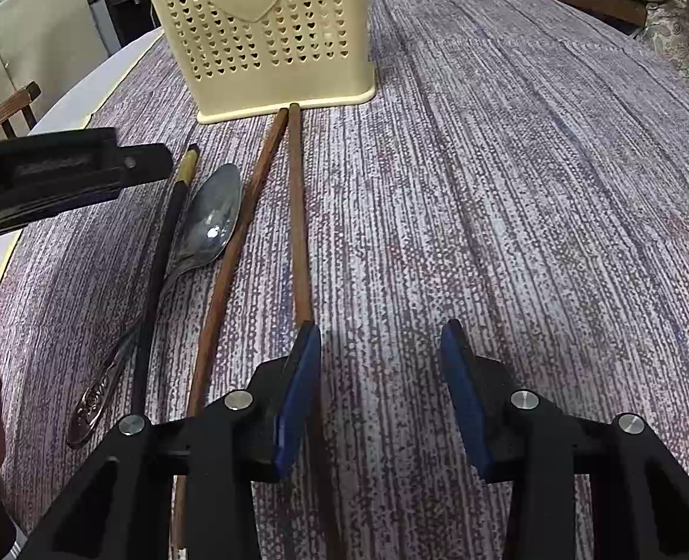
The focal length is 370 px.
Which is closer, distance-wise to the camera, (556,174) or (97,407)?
(97,407)

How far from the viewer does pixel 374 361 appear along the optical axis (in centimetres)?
13.5

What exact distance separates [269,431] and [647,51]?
0.474 meters

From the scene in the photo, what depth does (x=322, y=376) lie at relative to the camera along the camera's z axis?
134 mm

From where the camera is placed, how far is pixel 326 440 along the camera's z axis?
121 millimetres

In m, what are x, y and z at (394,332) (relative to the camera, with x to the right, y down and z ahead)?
(0.019, 0.020, 0.139)

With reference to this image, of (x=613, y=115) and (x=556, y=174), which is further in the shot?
(x=613, y=115)

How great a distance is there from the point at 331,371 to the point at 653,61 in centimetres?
42.8

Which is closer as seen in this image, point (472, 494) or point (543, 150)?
point (472, 494)

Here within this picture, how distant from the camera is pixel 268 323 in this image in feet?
0.489

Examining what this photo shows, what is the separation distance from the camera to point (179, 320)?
0.511 ft

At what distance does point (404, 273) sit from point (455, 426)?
0.066 metres

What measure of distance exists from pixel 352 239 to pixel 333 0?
137mm

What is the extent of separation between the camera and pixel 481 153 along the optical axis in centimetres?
18.4

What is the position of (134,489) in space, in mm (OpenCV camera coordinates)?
(-40, 40, 53)

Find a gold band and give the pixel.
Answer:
(187, 167)

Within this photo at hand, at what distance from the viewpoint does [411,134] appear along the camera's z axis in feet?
0.657

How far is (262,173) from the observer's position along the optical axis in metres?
0.196

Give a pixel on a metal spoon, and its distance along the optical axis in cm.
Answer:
(208, 221), 16.4 cm
